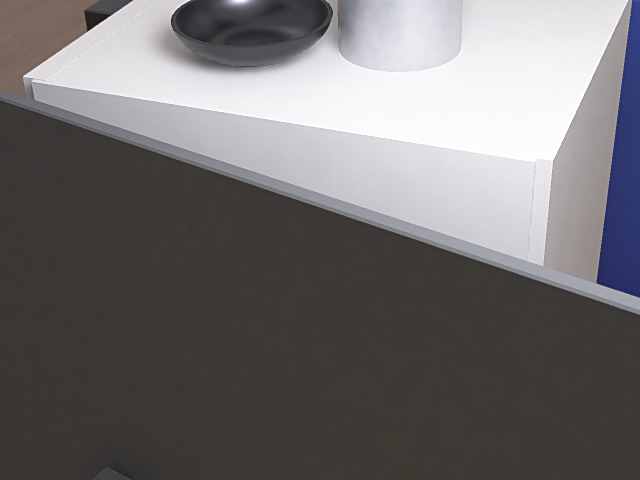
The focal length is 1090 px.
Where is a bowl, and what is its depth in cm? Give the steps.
Position in the image: (251, 29)
Edge pixels: (175, 33), (324, 33)
Apparent span = 324 - 175 = 149 px
Physical span ≈ 9.1 cm
Depth = focal length × physical span / apparent span = 1090 × 9.1 / 149 = 66.6 cm
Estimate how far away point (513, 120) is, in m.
0.607
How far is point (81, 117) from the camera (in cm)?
46.9
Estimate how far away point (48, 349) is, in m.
0.571
